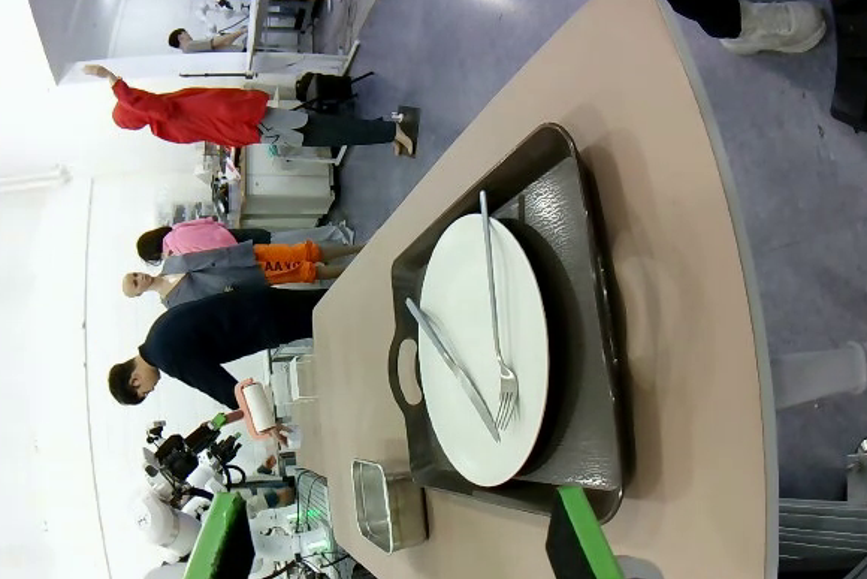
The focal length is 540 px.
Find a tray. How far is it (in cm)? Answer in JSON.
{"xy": [595, 323], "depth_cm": 37.7}
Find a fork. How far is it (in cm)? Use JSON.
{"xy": [494, 308], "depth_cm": 46.7}
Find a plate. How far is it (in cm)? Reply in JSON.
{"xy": [528, 335], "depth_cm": 42.8}
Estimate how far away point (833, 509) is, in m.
0.72
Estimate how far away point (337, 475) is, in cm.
122.4
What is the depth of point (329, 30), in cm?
374.4
